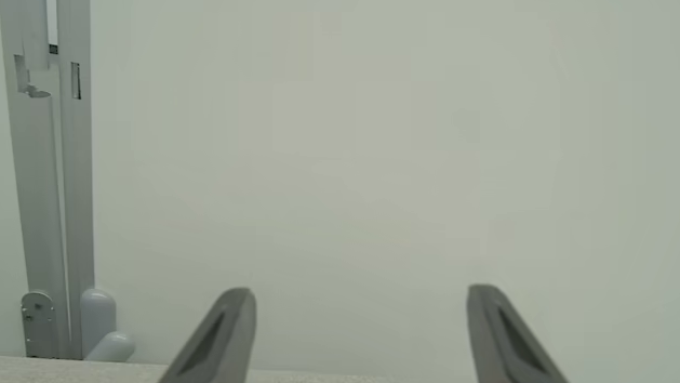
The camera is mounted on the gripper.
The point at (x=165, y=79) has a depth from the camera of 454 millimetres.
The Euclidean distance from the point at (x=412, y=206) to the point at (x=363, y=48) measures 149 millimetres.
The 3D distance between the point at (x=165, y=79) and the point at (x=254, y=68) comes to 74 millimetres.
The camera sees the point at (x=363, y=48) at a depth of 450 millimetres.
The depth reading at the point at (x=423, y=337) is 568 millimetres.
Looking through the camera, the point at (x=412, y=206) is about 506 millimetres away.
